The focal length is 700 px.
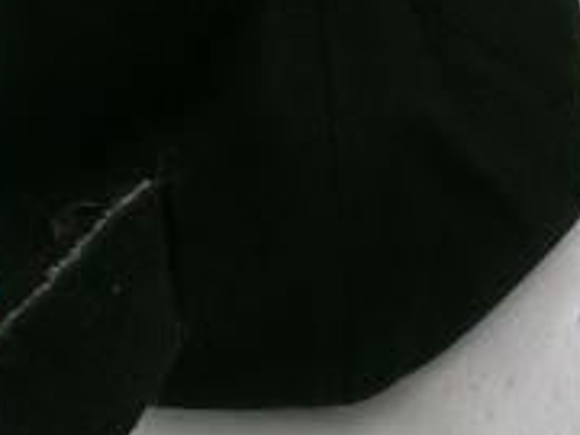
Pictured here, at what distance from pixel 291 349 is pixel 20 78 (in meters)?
0.094

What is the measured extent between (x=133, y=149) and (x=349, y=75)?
0.196 feet

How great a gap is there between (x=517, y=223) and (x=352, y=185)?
4.8 cm

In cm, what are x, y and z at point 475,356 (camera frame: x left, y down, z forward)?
(-5.2, 3.9, 19.1)

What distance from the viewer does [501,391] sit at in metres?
0.183

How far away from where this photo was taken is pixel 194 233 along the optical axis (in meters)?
0.179

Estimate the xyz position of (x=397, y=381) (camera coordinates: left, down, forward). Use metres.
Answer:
(-0.029, 0.043, 0.186)

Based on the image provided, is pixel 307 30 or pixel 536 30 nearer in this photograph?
pixel 307 30

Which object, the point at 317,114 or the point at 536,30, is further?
the point at 536,30

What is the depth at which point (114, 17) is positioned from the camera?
174 millimetres

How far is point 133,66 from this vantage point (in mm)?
178

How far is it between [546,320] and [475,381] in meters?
0.027

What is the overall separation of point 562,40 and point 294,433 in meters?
0.134

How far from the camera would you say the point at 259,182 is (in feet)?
0.559

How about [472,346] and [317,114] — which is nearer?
[317,114]

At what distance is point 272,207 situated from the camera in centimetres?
17.0

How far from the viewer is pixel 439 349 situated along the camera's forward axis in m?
0.187

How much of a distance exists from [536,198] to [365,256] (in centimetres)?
5.2

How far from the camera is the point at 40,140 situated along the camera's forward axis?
19.2cm

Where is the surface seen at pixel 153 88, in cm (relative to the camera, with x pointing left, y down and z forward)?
(3.2, -3.2, 18.0)

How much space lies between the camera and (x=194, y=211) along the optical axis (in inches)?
7.04
